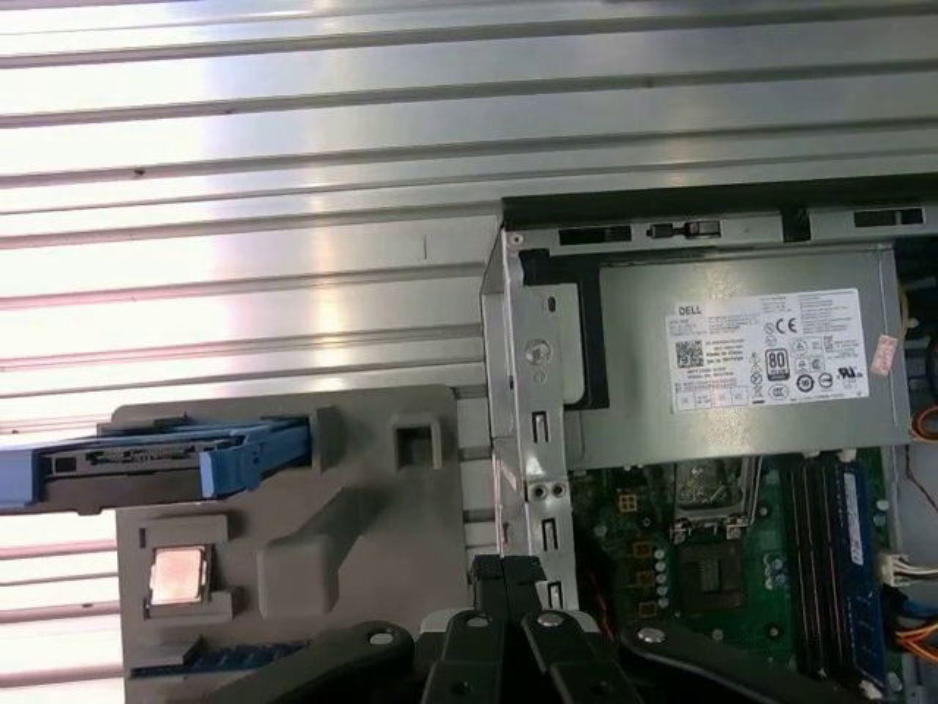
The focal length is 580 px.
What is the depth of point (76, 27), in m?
0.384
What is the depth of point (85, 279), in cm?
37.8
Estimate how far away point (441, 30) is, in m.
0.390
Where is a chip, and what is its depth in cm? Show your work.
Position in the image: (181, 577)
Edges: (151, 576), (207, 576)
Span in the image = 207 − 151 = 56 px
Actual span ≈ 3.4 cm
Distance = focal length × actual span / span in the image = 580 × 3.4 / 56 = 35.2 cm
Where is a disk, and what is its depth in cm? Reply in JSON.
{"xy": [147, 462], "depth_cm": 22.0}
